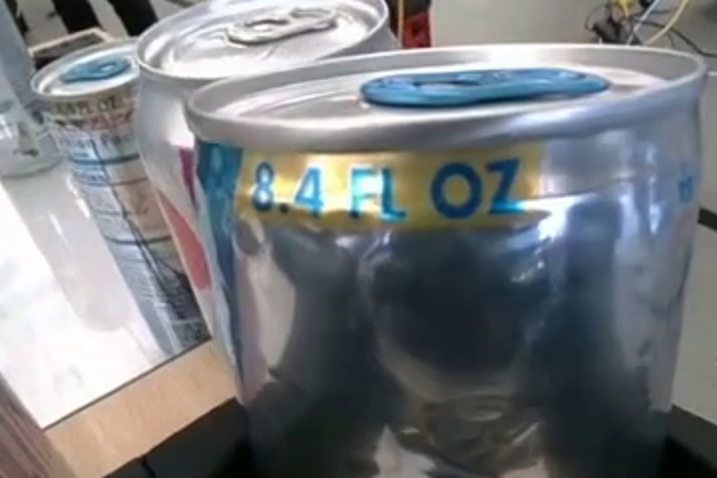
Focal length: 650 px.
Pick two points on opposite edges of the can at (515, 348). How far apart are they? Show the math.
Actual size ≈ 5.2 cm
Opposite edges: (234, 348), (678, 348)
Size in pixels = 678 - 234 = 444 px
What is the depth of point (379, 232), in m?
0.061
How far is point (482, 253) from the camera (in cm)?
6.1
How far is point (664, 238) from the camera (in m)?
0.067
